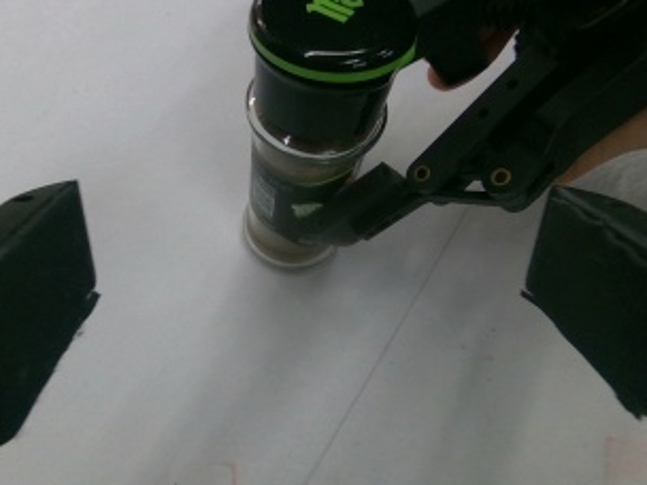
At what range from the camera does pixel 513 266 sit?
212 millimetres

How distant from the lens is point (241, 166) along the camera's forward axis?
215 mm

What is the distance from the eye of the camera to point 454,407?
17.7 cm

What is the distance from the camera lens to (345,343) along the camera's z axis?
0.182 metres

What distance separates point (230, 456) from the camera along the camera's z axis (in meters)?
0.156

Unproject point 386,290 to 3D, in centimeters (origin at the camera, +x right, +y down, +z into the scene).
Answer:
(2.6, 2.0, 19.6)

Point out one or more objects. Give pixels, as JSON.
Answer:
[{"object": "black-capped green-ringed glass jar", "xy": [313, 128]}]

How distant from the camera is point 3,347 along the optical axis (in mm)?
62

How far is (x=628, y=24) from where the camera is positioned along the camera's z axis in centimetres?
11.7

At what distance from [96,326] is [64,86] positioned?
0.431 ft

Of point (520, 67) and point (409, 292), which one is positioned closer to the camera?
point (520, 67)

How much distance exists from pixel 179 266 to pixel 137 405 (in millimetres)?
56

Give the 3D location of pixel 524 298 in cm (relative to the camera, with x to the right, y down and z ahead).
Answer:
(8.5, 2.4, 20.5)

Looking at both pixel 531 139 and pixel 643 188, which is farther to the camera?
pixel 643 188

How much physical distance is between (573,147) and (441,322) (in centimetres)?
8.9

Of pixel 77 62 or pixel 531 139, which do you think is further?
pixel 77 62

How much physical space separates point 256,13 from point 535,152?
7.9cm

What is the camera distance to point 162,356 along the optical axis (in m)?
0.168
